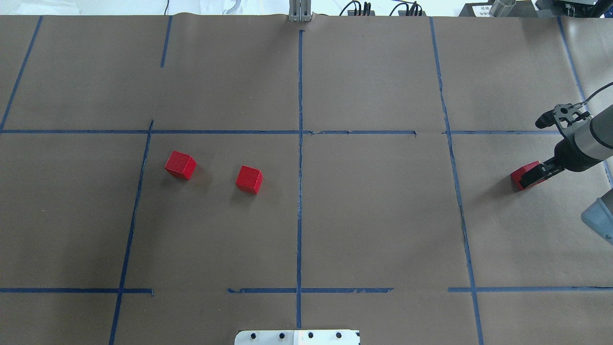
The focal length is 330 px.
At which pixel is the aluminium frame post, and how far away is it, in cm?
(300, 10), 99.3 cm
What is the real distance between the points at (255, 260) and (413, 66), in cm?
69.9
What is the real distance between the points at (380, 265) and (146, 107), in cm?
74.8
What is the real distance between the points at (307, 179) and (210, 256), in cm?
29.6
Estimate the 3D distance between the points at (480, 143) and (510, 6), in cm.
52.9
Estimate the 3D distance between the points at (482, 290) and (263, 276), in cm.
50.1
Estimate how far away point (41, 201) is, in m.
0.823
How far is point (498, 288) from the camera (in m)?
0.763
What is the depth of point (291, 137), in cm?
89.2
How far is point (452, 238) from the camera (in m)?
0.800
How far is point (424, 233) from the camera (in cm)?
80.3
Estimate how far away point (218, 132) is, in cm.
89.8
